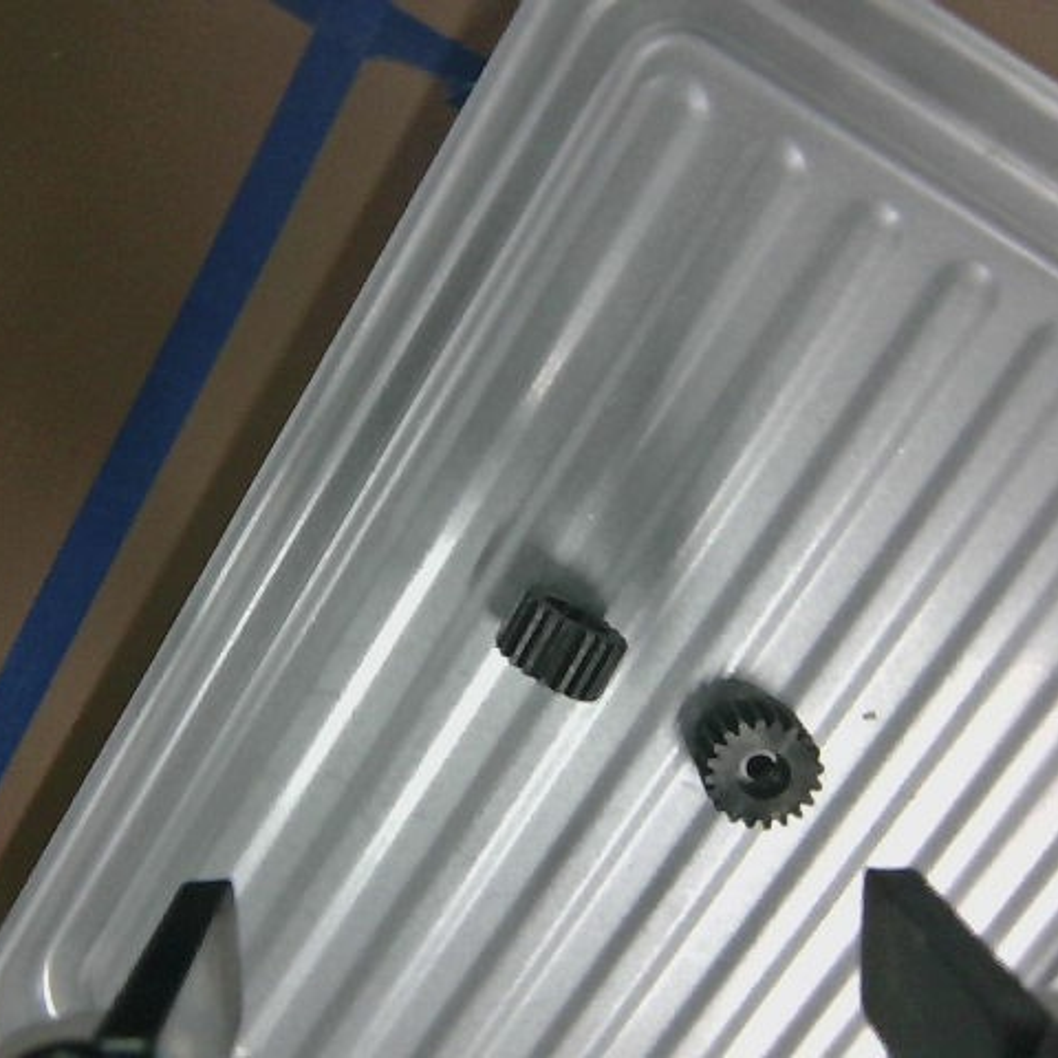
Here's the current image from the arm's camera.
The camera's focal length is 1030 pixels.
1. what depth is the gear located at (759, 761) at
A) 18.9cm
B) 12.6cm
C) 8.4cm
A
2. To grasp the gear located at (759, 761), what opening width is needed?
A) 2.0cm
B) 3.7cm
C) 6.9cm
A
